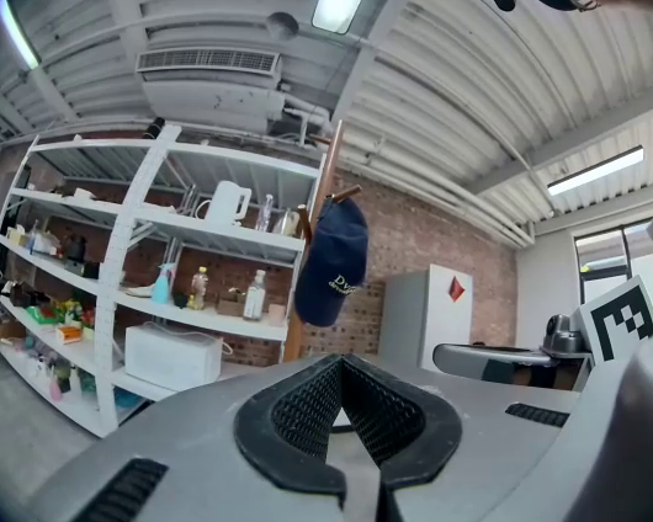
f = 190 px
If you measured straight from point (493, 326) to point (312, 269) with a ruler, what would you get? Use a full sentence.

The real-world distance between point (493, 326) and point (312, 269) is approximately 313cm.

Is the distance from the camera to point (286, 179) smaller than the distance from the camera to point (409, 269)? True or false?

true

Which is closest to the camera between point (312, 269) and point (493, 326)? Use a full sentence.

Of point (312, 269) and point (493, 326), the one in front from the camera's view is point (312, 269).

